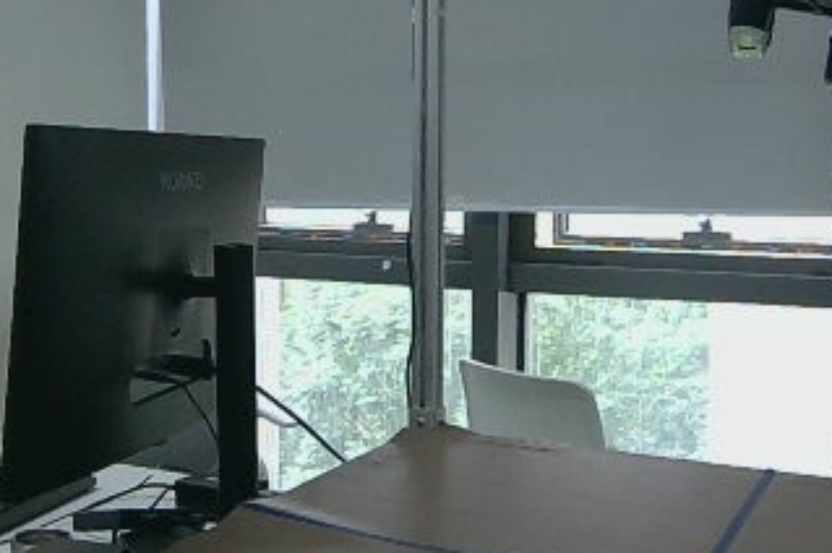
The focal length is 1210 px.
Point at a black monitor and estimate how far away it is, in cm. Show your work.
Pixel: (134, 220)
Edge pixels: (129, 459), (152, 134)
Size in the image = sqrt((152 - 129)^2 + (459 - 134)^2) = 326 px
Real size: about 31.6 cm
Depth = focal length * real size / size in the image = 1210 * 31.6 / 326 = 117.3 cm
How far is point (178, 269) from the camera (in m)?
1.251
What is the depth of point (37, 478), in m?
1.020
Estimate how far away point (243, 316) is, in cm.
121.1
